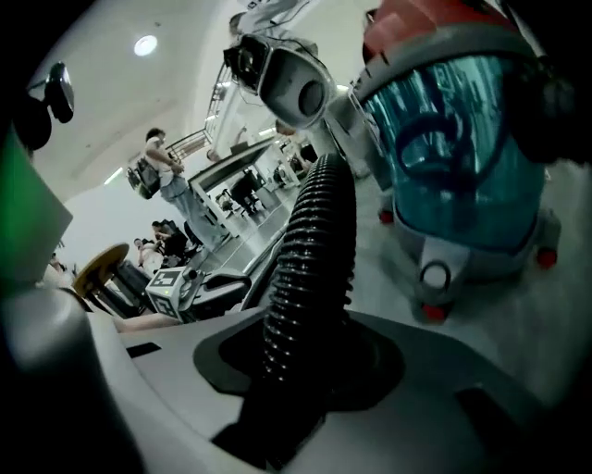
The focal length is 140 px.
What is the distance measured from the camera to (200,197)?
1431mm

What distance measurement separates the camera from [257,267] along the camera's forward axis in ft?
2.120

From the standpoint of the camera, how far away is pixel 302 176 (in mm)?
2528

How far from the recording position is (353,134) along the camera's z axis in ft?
1.096

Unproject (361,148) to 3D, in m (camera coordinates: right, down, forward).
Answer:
(0.177, -0.263, 0.345)

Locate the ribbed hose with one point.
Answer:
[310,242]

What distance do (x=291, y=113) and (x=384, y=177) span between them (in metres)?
0.542

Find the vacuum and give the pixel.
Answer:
(462,140)

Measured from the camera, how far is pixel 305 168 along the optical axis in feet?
8.091

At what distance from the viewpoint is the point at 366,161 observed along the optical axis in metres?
0.357

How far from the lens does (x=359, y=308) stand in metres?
0.275

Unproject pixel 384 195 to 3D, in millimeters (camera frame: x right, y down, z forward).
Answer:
(252, -130, 372)

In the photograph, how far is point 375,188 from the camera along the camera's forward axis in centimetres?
67.4
